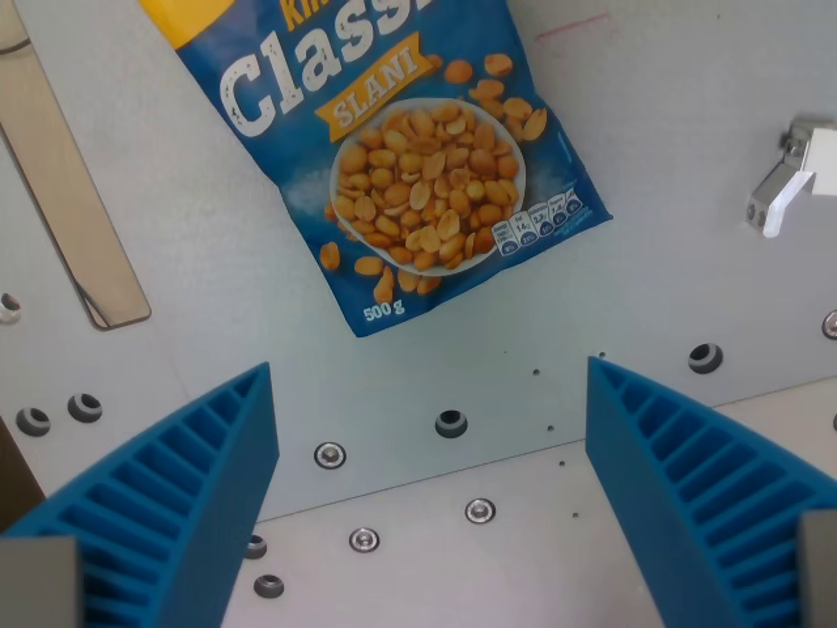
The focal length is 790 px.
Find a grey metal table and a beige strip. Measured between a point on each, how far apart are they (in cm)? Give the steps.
Grey metal table: pixel (628, 302), depth ≈ 41.6 cm
Beige strip: pixel (66, 183), depth ≈ 38.2 cm
Offset in the image plane ≈ 28.3 cm
Depth offset = 41.6 − 38.2 = 3.4 cm
Straight-line distance = √(offset in the image plane² + depth offset²) = √(28.3² + 3.4²) = 28.5 cm
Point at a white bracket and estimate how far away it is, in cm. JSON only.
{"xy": [795, 177], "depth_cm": 37.6}
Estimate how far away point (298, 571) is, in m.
0.483
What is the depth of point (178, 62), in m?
0.360
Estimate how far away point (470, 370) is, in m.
0.430
